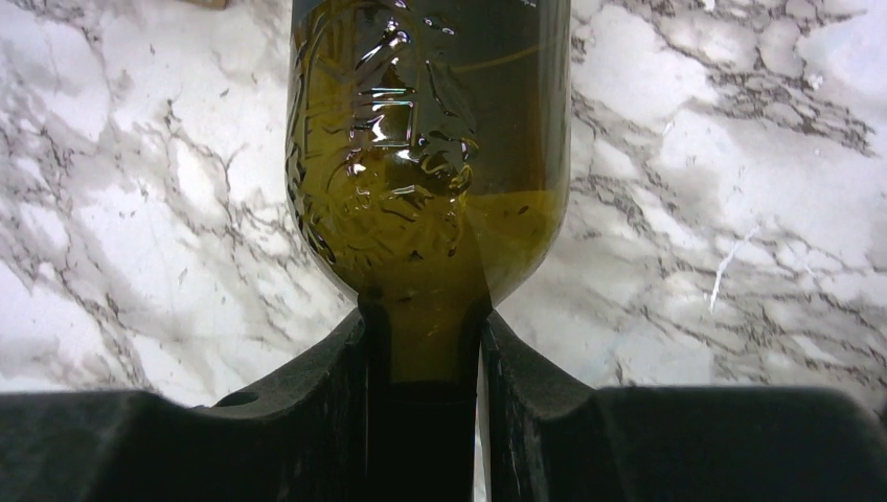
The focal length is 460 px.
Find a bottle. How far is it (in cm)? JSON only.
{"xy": [429, 110], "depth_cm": 9.4}
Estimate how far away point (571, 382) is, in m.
0.083
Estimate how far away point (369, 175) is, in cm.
9.6
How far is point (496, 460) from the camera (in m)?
0.093
